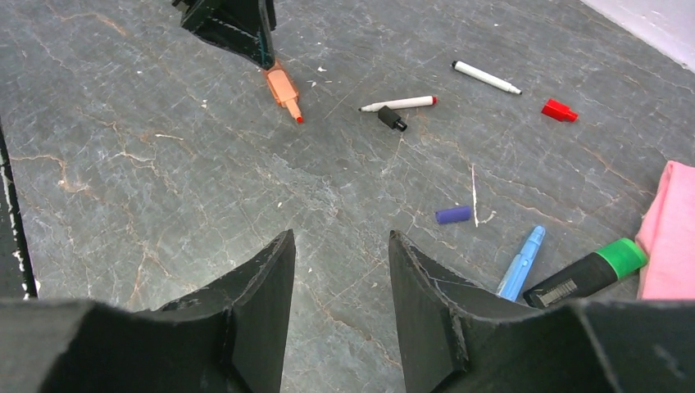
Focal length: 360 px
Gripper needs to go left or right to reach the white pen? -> right
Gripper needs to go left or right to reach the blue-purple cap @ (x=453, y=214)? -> right
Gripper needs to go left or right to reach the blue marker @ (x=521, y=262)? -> right
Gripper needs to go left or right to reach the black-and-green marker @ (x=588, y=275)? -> right
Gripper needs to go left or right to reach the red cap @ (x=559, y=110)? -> right
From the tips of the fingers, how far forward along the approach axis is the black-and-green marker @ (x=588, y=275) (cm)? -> 5.1 cm
